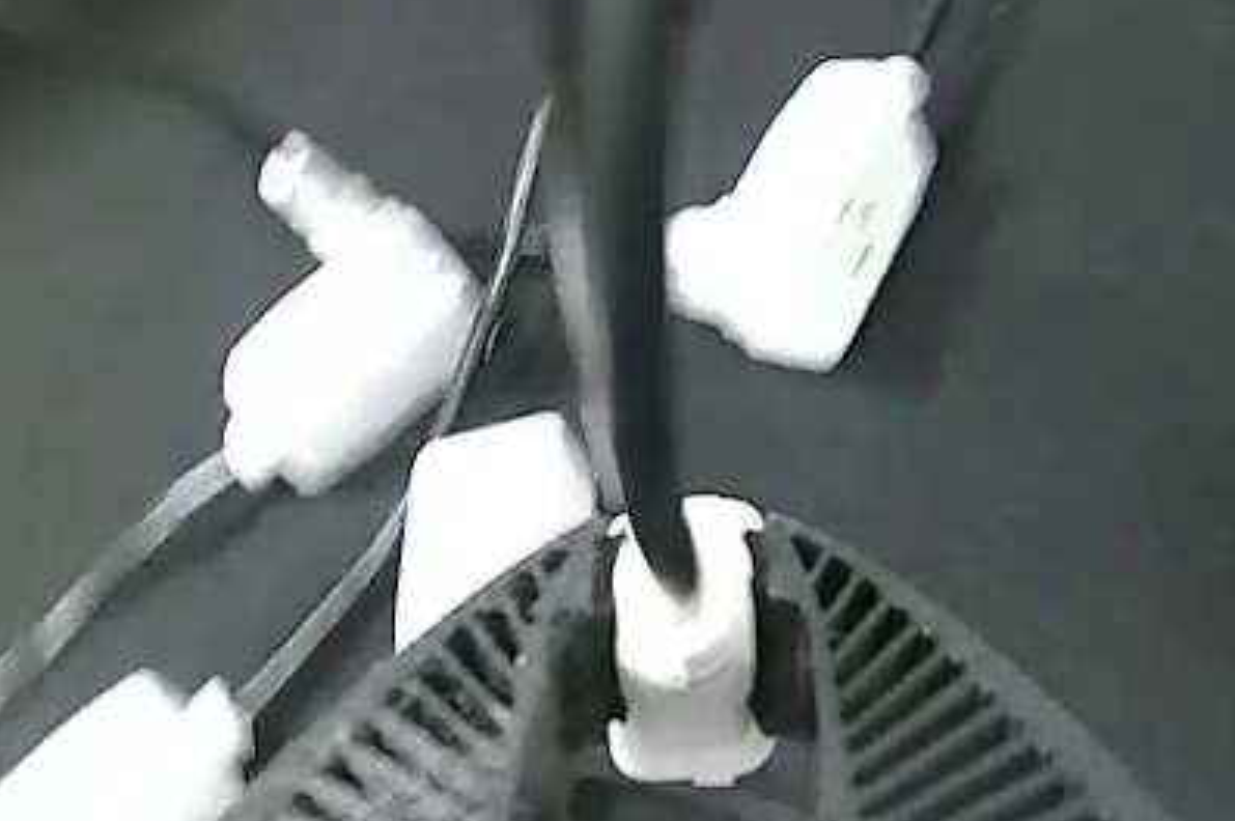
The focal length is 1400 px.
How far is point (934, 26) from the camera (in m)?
0.285
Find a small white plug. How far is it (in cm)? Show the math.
Location: (689, 729)
Opposite edges: (617, 640), (754, 640)
Span in pixels = 754 - 617 = 137 px
Actual span ~ 1.2 cm
Depth = focal length * actual span / span in pixels = 1400 * 1.2 / 137 = 12.3 cm
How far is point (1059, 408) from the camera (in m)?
0.234
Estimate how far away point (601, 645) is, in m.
0.120
